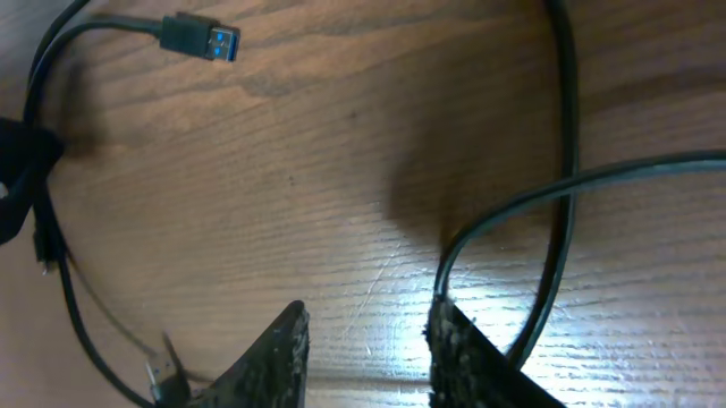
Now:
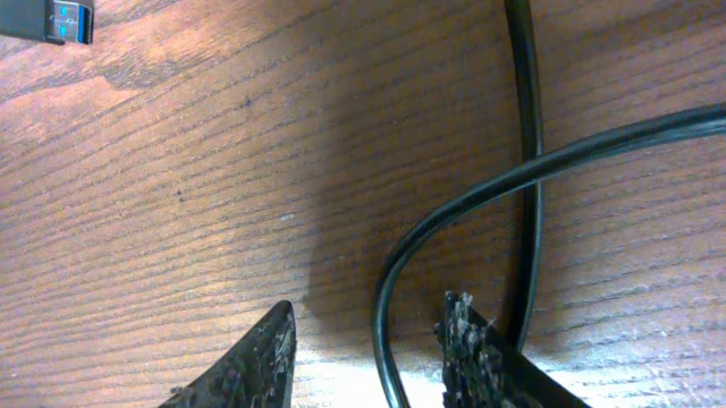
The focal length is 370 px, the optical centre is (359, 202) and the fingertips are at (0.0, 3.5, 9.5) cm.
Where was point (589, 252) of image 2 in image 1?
[607, 248]
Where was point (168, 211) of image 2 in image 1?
[281, 191]
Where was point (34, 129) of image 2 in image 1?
[182, 121]
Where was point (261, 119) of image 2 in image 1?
[362, 129]
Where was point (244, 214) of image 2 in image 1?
[341, 199]
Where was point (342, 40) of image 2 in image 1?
[430, 75]
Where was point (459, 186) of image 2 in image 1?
[510, 190]
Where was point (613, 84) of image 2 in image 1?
[635, 126]
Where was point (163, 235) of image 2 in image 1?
[275, 209]
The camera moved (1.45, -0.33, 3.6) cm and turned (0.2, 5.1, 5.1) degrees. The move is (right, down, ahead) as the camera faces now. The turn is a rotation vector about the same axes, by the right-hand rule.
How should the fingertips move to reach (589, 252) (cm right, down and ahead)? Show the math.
In image 1: (607, 248)
Lens distortion: small
Without the rotation = (607, 248) rotated by (-0.2, -5.1, -5.1) degrees = (565, 227)
Disparity in y = 227 - 252 = -25 px
Pixels from centre = 227 - 202 = 25 px
Depth = (focal length × move down - pixels from centre × move ahead) / disparity = (370 × (-0.33) - 25 × 3.6) / (-25) = (-122.1 - 90) / (-25) = -212.1 / (-25) = 8.5 cm
Right of the camera = (x - centre x) × depth / focal length = (589 - 359) × 8.5 / 370 = 5.3 cm
Down from the camera = (y - centre y) × depth / focal length = (252 - 202) × 8.5 / 370 = 1.1 cm
From the fingertips = (right, down, depth) - fingertips = (5.3, 1.1, 8.5) - (0.0, 3.5, 9.5) = (5.3, -2.4, -1.0) cm
Would closing now pinch that exact spot? no
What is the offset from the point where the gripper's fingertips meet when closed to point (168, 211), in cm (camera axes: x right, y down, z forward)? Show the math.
In image 1: (281, 191)
Lens distortion: small
Without the rotation = (281, 191) rotated by (-0.2, -5.1, -5.1) degrees = (245, 201)
Disparity in x = 245 - 168 = 77 px
Pixels from centre = 245 - 359 = -114 px
Depth = (focal length × move right - pixels from centre × move ahead) / disparity = (370 × 1.45 - (-114) × 3.6) / 77 = (536.5 - (-410.4)) / 77 = 946.9 / 77 = 12.3 cm
Right of the camera = (x - centre x) × depth / focal length = (168 - 359) × 12.3 / 370 = -6.3 cm
Down from the camera = (y - centre y) × depth / focal length = (211 - 202) × 12.3 / 370 = 0.3 cm
From the fingertips = (right, down, depth) - fingertips = (-6.3, 0.3, 12.3) - (0.0, 3.5, 9.5) = (-6.3, -3.2, 2.8) cm
Would closing now pinch that exact spot? no
